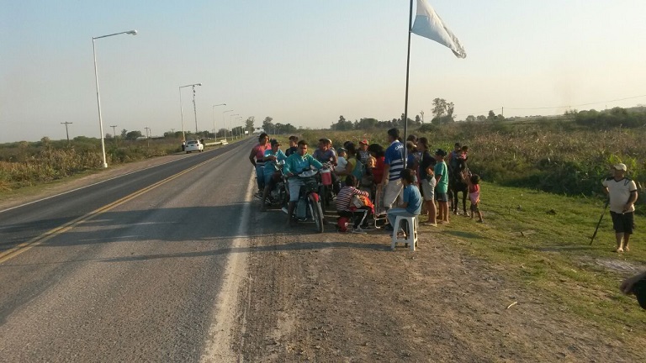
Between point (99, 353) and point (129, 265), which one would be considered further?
point (129, 265)

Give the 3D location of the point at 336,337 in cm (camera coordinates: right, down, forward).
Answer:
(12, 139, 435)

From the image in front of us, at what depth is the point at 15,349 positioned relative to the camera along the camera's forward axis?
14.0ft

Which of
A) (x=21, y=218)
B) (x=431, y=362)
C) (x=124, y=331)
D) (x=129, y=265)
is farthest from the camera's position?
(x=21, y=218)

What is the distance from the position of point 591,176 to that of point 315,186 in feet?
44.3

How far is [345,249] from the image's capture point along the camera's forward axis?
296 inches

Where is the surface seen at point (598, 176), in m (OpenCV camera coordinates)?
(10.15, -0.20, 17.95)

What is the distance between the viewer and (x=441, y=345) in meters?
4.15

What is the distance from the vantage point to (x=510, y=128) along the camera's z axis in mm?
39781

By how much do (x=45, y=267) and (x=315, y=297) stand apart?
4.10 m

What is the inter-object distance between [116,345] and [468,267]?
4522 mm

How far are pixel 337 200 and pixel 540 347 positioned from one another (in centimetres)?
515

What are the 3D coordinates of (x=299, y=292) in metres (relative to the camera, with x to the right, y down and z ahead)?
(-0.26, 1.27, 5.55)

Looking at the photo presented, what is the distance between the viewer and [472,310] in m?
5.02

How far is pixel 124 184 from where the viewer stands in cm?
1938

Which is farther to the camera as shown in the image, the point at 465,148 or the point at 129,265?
the point at 465,148

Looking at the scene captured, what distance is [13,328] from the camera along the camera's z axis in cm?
471

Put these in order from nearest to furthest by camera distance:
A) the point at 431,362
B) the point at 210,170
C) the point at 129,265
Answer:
the point at 431,362 < the point at 129,265 < the point at 210,170

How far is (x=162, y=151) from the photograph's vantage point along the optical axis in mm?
52500

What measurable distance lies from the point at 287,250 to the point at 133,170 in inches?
934

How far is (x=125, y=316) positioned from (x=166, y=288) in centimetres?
83

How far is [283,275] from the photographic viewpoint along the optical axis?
20.4 ft
